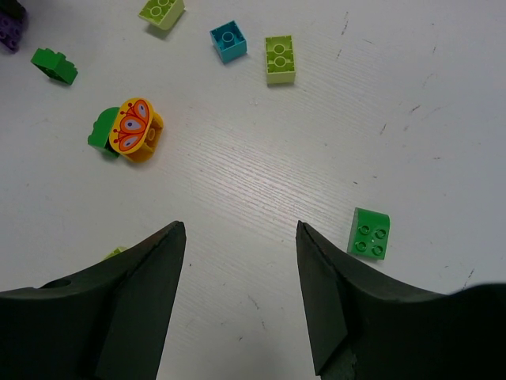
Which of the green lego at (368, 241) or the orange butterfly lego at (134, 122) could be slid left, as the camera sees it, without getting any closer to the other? the orange butterfly lego
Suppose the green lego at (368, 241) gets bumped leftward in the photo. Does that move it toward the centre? yes
